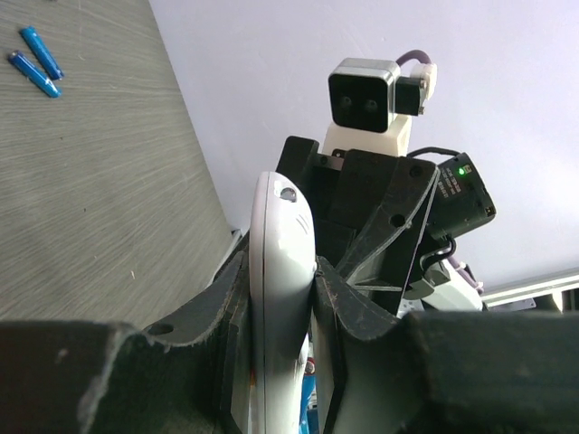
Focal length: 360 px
(1) Tell me the distance from the viewpoint to the point at [161, 148].
[A] 50cm
[B] 72cm
Solution: A
(2) Need depth of the point at [289, 419] from the camera.
[A] 6cm
[B] 21cm
[C] 11cm
Solution: C
(3) How much distance separates the camera from the point at [501, 169]?
[A] 33cm
[B] 70cm
Solution: B
